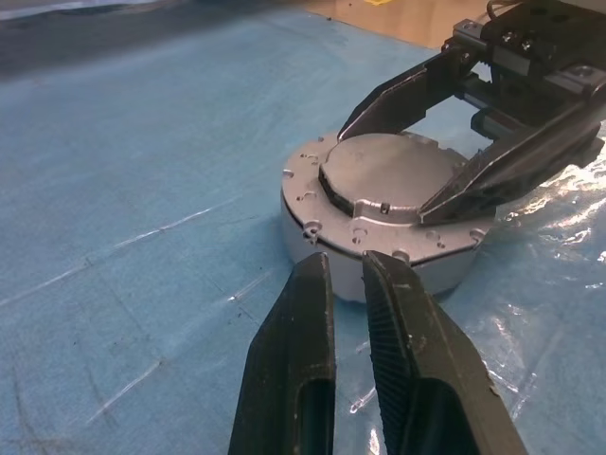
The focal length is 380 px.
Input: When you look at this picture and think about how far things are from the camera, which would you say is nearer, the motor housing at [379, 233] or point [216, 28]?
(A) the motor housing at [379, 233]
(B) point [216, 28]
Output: (A) the motor housing at [379, 233]
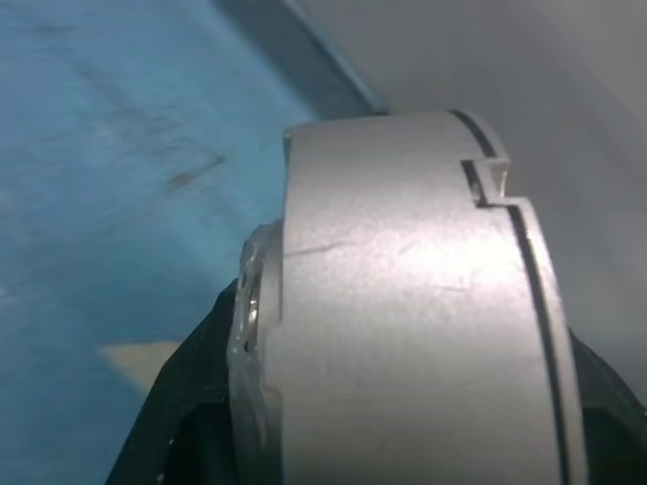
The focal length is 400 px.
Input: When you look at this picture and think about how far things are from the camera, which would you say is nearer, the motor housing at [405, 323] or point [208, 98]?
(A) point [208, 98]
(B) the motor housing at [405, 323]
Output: (B) the motor housing at [405, 323]
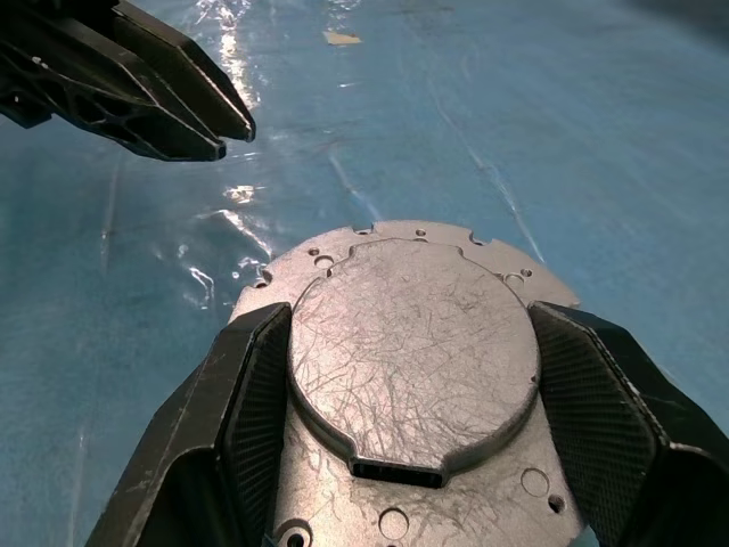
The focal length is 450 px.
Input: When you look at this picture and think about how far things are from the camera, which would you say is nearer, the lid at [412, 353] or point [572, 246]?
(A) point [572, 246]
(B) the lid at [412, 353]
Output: (B) the lid at [412, 353]
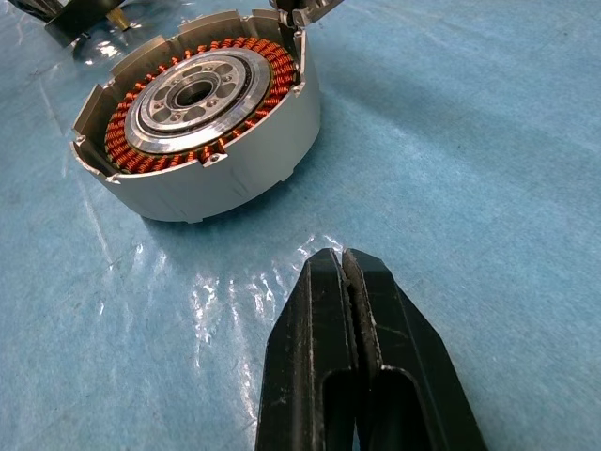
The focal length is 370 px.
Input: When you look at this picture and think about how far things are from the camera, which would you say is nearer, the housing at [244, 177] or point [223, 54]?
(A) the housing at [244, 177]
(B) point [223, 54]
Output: (A) the housing at [244, 177]
